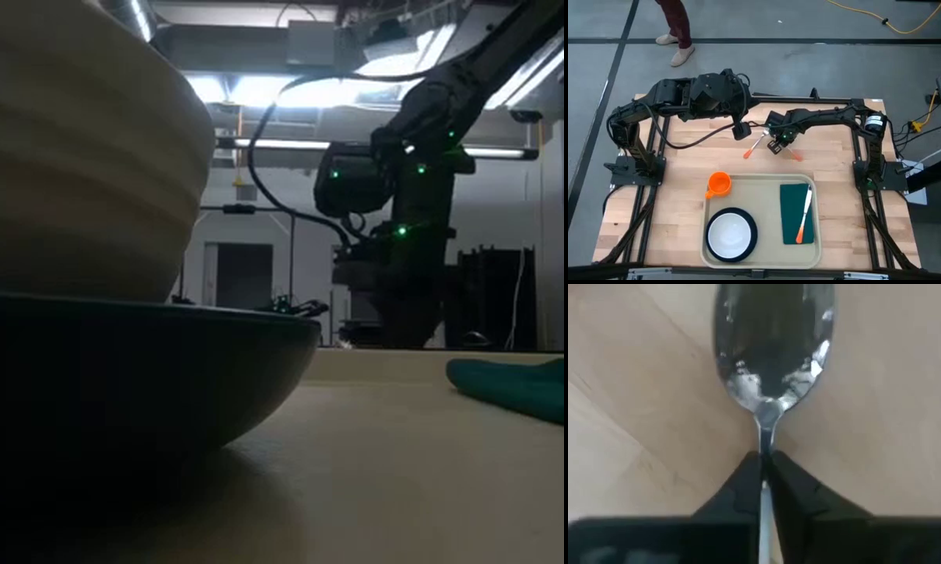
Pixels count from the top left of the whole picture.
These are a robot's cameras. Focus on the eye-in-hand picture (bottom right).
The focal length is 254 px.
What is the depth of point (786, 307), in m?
0.084
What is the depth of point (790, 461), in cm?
9.4
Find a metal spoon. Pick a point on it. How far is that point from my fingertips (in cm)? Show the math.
Where the fingertips would meet: at (764, 467), depth ≈ 10.9 cm
Metal spoon: at (773, 337), depth ≈ 8.7 cm
Forward = object depth - fingertip depth = 8.7 - 10.9 = -2.2 cm
Right of the fingertips ≈ 0.1 cm
Down from the fingertips ≈ -4.8 cm
Total distance = sqrt(forward^2 + right^2 + down^2) = sqrt((-2.2)^2 + 0.1^2 + (-4.8)^2) = 5.3 cm
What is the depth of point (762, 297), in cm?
8.4
